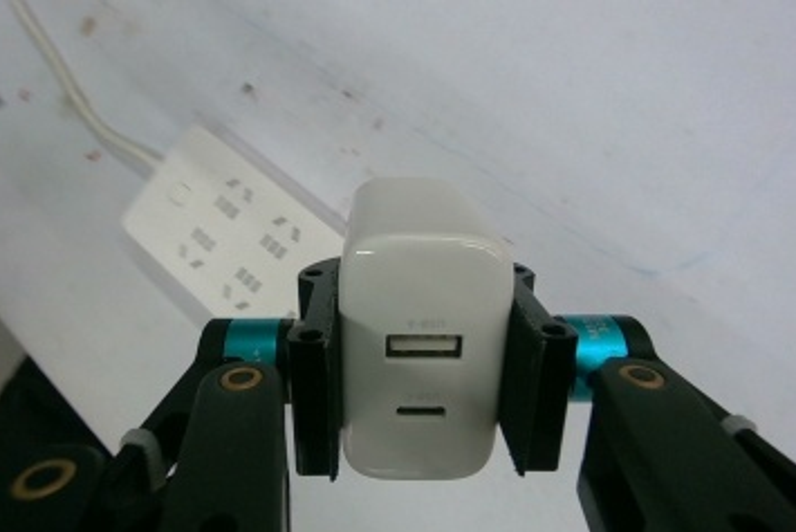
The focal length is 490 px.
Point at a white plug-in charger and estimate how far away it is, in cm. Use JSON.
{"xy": [424, 274], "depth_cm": 8.4}
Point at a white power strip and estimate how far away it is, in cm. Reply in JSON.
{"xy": [229, 236], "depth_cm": 30.0}
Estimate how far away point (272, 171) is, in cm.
33.0
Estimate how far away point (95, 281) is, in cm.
35.7
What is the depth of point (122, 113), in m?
0.371
